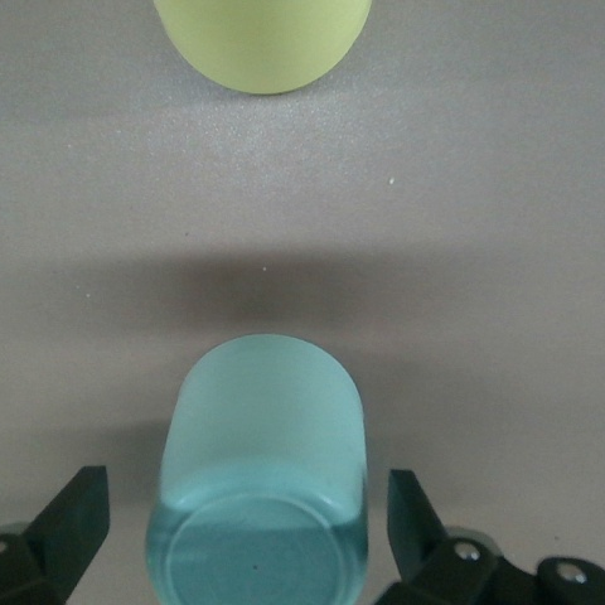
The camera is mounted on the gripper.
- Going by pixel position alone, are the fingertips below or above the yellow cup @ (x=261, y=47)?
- Below
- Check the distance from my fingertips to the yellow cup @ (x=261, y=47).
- Roughly 135 mm
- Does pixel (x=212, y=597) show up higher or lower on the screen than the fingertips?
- Lower
